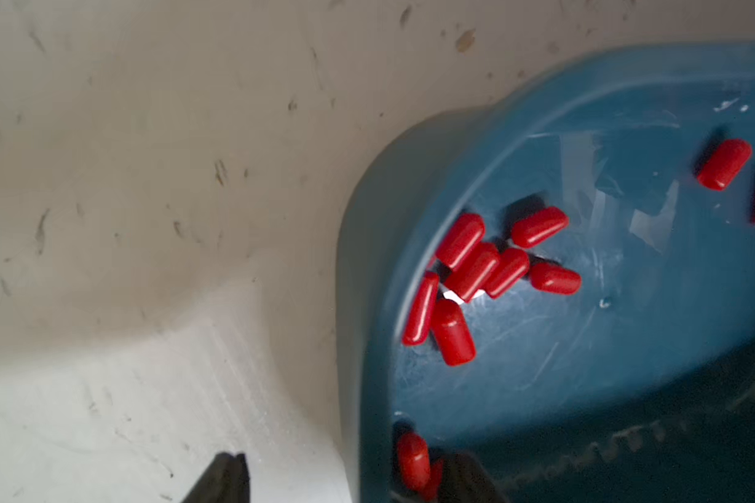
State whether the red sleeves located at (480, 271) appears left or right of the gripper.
right
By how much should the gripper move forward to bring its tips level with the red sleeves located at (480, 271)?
5.2 centimeters
